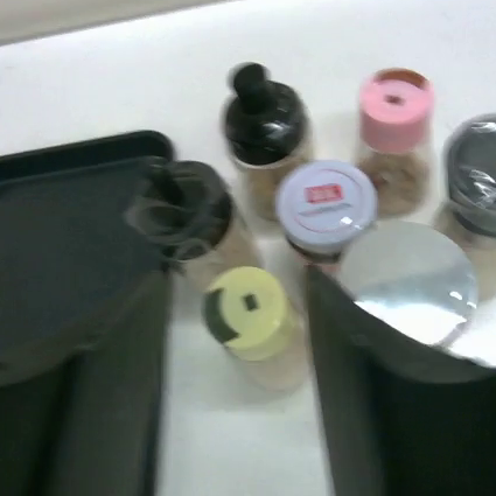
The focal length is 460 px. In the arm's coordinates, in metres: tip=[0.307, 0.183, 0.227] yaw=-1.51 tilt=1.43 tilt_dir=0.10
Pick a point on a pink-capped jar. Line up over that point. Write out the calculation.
Pink-capped jar: pixel (396, 98)
Going straight down, the gripper lands at: (318, 397)
Offset right in the image ≈ 0.079 m
Offset up in the image ≈ 0.158 m
Image right, in the arm's axes = (cos(yaw), sin(yaw)) = (cos(-1.51), sin(-1.51)) = (0.061, -0.998)
Image up, in the arm's axes = (-sin(yaw), cos(yaw)) = (0.998, 0.061)
Move = offset right × image right + offset up × image up = 0.079 × (0.061, -0.998) + 0.158 × (0.998, 0.061) = (0.163, -0.069) m
New position = tip + move = (0.307, 0.183) + (0.163, -0.069) = (0.470, 0.114) m
Length of the move = √(0.163² + (-0.069)²) = 0.177 m
Lined up before moving (within 0.02 m)? 0.177 ≥ 0.02, so no
